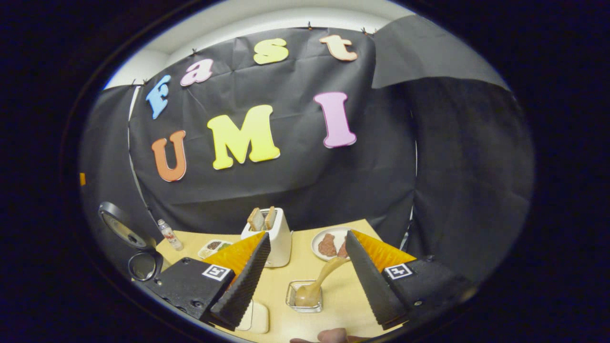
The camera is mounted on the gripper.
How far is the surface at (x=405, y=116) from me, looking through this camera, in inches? Roughly 27.5 inches
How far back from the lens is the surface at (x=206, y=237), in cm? Roughly 62.8 centimeters
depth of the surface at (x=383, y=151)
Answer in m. Roughly 0.746 meters
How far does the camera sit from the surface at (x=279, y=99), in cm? Roughly 69.3 centimeters
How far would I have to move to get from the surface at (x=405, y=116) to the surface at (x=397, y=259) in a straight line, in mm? Roughly 925 millimeters
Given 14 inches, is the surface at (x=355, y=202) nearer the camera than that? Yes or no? No
